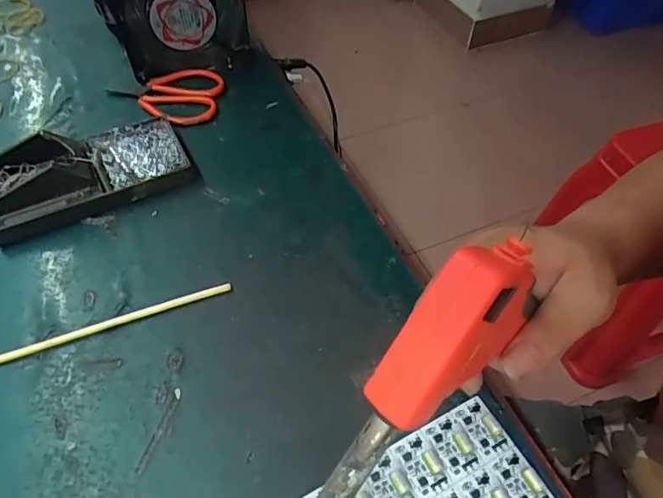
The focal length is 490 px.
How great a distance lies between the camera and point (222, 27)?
0.498 metres

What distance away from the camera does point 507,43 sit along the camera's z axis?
2.093 meters

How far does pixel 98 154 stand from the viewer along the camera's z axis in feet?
1.391

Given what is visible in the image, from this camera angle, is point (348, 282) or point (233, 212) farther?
point (233, 212)

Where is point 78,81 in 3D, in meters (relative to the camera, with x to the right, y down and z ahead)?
(-0.263, -0.173, 0.503)

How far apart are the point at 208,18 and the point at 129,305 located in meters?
0.297

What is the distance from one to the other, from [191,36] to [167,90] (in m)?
0.058

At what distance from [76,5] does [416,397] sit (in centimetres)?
62.9

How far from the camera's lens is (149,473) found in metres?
0.282

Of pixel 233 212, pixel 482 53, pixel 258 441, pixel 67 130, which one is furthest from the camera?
pixel 482 53

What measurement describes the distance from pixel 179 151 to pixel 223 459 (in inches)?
10.31

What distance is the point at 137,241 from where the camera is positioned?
0.381 meters

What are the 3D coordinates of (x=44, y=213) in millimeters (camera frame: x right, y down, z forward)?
(-226, -28, 381)

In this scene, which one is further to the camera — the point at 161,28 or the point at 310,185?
the point at 161,28

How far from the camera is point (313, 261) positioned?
0.372 metres

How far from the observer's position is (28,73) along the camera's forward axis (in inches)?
20.43

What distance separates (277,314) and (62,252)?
176 millimetres

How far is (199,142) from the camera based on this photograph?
45.3 centimetres

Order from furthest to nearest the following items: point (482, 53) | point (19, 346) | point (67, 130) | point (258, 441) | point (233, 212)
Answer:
1. point (482, 53)
2. point (67, 130)
3. point (233, 212)
4. point (19, 346)
5. point (258, 441)

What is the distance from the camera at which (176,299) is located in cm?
34.5

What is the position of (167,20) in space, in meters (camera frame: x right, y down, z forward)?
(-0.158, -0.219, 0.468)

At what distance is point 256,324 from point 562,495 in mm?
213

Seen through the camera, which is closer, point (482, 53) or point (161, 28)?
point (161, 28)
